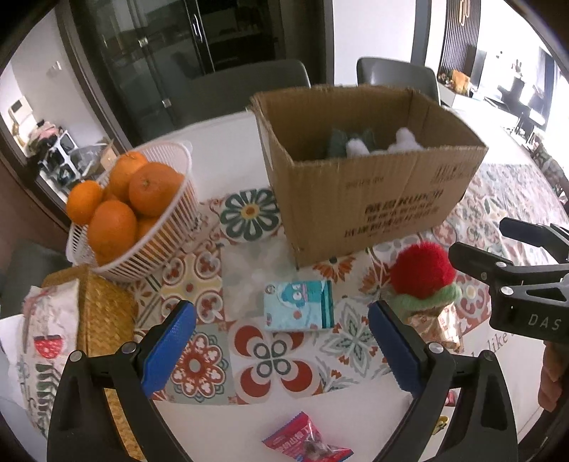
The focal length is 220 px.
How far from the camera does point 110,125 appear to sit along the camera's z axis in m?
0.983

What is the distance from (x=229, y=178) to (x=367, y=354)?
329mm

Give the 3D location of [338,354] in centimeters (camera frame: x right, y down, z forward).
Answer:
(6.0, 12.0, 20.7)

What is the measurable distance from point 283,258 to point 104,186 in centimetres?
36.8

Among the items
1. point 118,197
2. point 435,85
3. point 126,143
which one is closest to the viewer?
point 118,197

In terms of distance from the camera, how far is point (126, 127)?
1.124m

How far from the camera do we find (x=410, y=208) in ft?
0.648

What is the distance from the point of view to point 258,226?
298 millimetres

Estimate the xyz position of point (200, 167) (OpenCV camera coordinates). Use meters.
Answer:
(-0.155, -0.143, 0.381)

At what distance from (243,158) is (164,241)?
8.43 inches

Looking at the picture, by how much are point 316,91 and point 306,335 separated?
0.277m

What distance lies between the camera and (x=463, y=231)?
259 millimetres

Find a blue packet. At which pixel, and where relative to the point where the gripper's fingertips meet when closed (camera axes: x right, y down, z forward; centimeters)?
(299, 304), offset (1.7, 2.8, 8.2)

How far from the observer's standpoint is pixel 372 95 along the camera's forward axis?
0.715 ft

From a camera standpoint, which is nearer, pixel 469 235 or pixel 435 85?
pixel 469 235

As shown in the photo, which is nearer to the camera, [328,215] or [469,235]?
[328,215]

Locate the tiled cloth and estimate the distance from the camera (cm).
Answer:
(274, 363), 20.9 cm

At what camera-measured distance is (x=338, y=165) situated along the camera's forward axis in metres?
0.131

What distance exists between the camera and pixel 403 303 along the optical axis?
0.613ft
